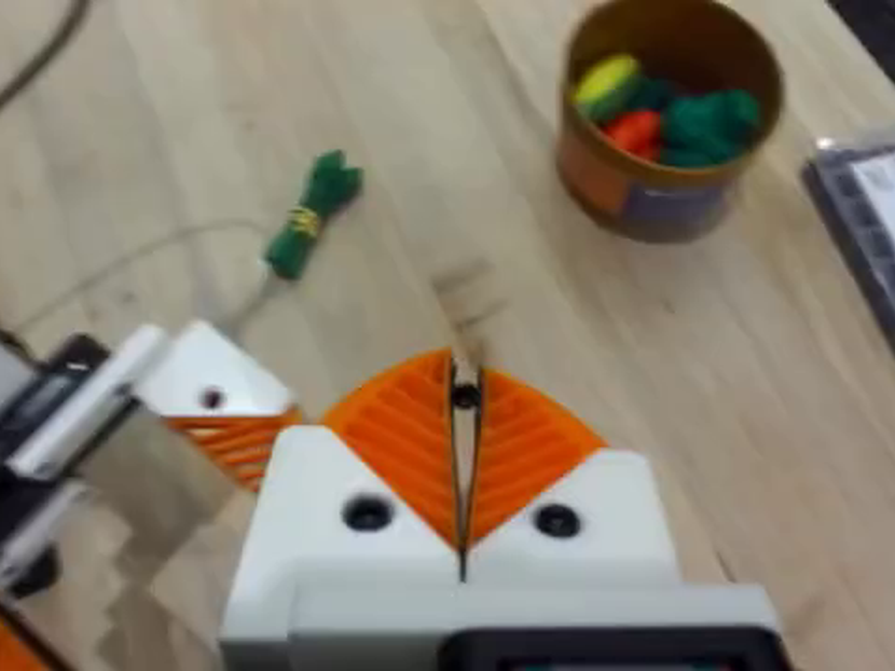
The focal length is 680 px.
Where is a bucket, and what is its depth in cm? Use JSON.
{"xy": [668, 112], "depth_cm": 44.3}
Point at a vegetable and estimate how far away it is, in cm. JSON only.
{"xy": [308, 215], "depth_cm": 47.7}
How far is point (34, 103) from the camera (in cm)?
52.9
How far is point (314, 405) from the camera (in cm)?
45.5
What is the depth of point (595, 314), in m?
0.478
